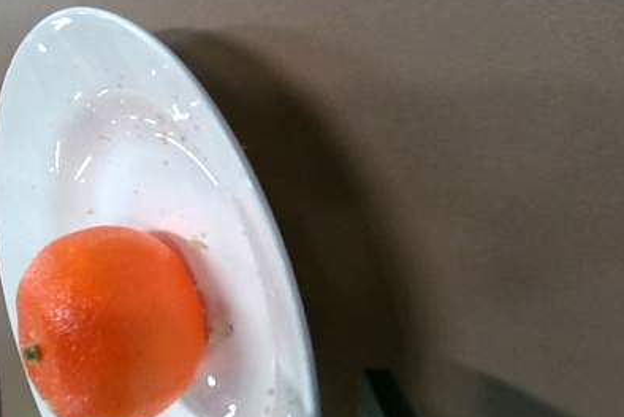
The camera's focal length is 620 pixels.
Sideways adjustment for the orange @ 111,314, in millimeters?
26 mm to the left
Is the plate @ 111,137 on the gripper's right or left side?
left
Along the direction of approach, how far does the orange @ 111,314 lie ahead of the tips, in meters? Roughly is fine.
approximately 0.04 m
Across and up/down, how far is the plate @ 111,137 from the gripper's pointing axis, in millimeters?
36 mm to the left, 58 mm up
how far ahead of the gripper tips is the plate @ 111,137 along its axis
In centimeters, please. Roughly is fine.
approximately 10 cm
